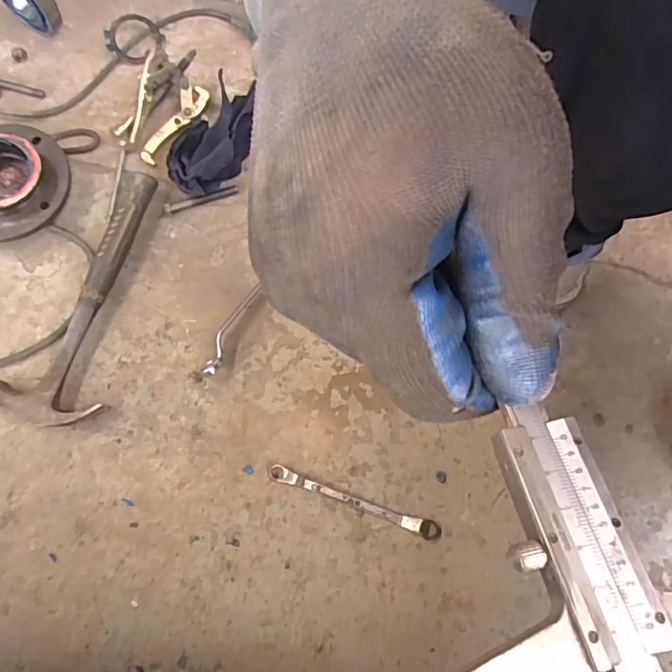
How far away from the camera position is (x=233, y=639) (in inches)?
20.21

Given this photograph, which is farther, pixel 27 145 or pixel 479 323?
pixel 27 145

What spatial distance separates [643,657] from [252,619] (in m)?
0.486

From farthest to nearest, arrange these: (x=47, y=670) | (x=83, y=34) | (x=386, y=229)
(x=83, y=34) > (x=47, y=670) > (x=386, y=229)

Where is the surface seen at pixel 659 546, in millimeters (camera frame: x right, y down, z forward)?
(364, 238, 574)

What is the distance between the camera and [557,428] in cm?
14.8

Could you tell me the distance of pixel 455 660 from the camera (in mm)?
535

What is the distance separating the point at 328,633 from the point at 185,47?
76.4 cm

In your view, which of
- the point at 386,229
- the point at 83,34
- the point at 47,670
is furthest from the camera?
the point at 83,34

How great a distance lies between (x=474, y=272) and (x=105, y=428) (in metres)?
0.536

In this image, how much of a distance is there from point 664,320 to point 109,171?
0.730 m

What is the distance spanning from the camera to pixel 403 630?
1.743 feet

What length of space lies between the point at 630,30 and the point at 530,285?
0.541 feet

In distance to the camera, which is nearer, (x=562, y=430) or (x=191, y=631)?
(x=562, y=430)

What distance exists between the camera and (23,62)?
26.29 inches

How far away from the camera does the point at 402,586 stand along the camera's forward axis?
1.759 feet

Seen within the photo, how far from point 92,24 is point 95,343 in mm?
464

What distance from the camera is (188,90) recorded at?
2.128 feet

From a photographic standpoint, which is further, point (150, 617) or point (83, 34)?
point (83, 34)

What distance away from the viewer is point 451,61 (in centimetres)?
11.9

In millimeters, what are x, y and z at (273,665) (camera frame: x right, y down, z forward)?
(-66, 346, 510)

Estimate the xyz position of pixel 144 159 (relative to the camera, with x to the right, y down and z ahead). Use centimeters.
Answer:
(-24.7, -22.6, 63.5)

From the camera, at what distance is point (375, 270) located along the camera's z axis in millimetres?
125
